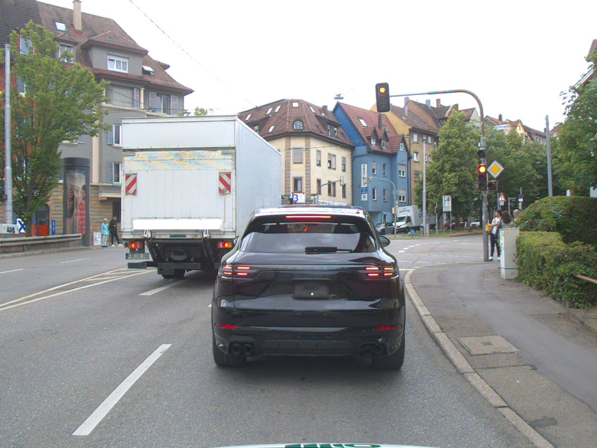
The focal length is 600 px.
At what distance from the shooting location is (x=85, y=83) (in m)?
28.1

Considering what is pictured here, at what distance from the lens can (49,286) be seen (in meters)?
13.2

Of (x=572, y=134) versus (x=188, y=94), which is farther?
(x=188, y=94)

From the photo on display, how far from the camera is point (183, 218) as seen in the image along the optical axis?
1279cm

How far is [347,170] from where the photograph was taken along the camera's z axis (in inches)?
3074

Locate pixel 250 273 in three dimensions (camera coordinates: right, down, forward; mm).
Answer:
(-451, 444, 5630)

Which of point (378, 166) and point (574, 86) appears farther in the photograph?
point (378, 166)

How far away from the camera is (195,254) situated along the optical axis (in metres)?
13.0

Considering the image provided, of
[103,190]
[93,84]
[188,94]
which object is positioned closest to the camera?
[93,84]

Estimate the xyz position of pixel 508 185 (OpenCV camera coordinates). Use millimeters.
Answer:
(24410, -4285, 69846)

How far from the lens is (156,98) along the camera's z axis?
56.5 m

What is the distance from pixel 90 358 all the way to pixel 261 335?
232 centimetres

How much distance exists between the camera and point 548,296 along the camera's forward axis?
9.99m

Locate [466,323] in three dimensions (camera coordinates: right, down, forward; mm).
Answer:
(2272, 1277, 8119)

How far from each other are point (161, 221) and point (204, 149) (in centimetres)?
173

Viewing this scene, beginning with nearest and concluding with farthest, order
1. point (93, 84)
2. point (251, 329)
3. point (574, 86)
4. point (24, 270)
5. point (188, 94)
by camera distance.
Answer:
point (251, 329), point (574, 86), point (24, 270), point (93, 84), point (188, 94)

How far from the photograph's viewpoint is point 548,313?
8611mm

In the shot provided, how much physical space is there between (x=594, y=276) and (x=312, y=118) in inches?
2583

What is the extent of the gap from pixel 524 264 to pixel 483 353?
6315 millimetres

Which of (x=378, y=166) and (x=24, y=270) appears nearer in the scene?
(x=24, y=270)

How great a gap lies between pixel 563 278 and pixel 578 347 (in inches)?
106

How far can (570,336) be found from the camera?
7.19m

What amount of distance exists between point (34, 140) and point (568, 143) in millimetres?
24098
